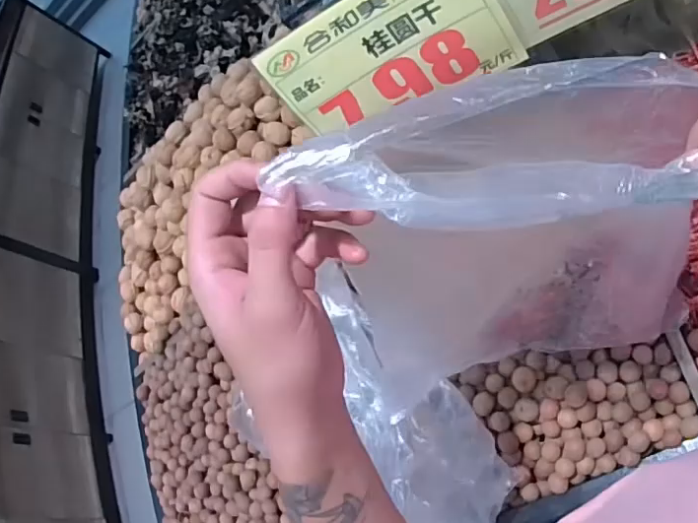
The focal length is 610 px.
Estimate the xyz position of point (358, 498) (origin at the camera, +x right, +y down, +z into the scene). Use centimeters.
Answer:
(0.1, 13.0, 31.8)

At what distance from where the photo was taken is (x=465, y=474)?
0.551 m

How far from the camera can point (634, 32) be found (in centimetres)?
58.5

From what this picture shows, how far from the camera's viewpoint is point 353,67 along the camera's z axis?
0.531m

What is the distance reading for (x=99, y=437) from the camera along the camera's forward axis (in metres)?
2.604

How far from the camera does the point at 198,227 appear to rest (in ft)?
0.906

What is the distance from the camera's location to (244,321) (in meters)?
0.262

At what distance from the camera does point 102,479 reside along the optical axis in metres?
2.475

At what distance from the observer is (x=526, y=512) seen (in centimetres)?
56.2

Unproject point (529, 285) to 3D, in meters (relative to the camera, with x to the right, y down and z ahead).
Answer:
(0.126, 0.017, 0.409)

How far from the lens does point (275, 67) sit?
1.729 feet

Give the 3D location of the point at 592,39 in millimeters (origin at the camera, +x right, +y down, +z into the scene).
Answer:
(258, -257, 608)
